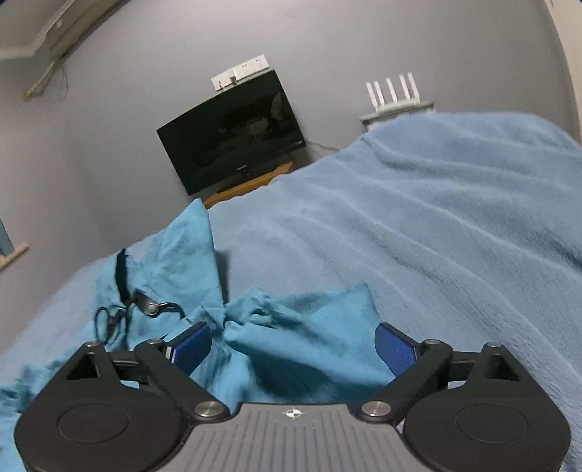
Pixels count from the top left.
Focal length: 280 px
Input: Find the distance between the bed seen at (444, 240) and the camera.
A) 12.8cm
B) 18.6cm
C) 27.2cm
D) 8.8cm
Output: C
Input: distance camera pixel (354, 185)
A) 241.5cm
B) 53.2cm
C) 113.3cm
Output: B
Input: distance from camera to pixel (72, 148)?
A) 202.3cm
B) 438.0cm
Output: A
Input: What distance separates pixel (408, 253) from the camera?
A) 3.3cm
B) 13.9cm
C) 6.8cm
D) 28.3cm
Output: D
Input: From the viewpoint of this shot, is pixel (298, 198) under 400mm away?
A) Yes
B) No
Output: B
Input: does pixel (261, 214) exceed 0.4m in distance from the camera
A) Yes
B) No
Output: A
